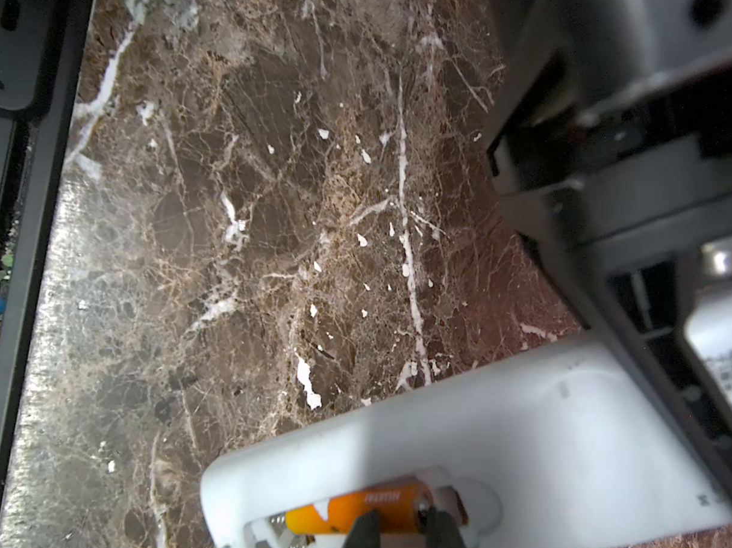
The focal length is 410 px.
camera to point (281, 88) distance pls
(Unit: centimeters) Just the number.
27.2
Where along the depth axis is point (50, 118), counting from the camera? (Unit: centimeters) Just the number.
23.0
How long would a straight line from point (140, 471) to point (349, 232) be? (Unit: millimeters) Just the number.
173
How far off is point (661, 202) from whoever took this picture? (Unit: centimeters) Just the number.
5.1
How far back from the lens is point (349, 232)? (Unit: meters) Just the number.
0.274
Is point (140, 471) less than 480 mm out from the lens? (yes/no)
Yes
